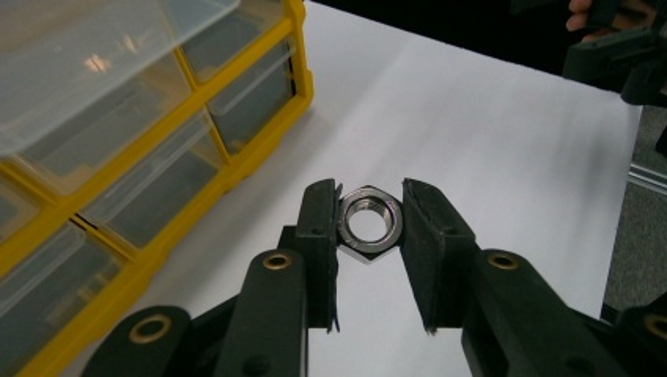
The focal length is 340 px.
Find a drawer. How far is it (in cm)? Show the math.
Position in the image: (131, 212)
Opposite edges: (108, 232), (213, 143)
Span in pixels = sqrt((213 - 108)^2 + (232 - 143)^2) = 138 px
Actual span ≈ 10.9 cm
Depth = focal length * actual span / span in pixels = 340 * 10.9 / 138 = 26.9 cm
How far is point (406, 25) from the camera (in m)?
1.236
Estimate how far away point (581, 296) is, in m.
0.282
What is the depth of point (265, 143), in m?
0.358
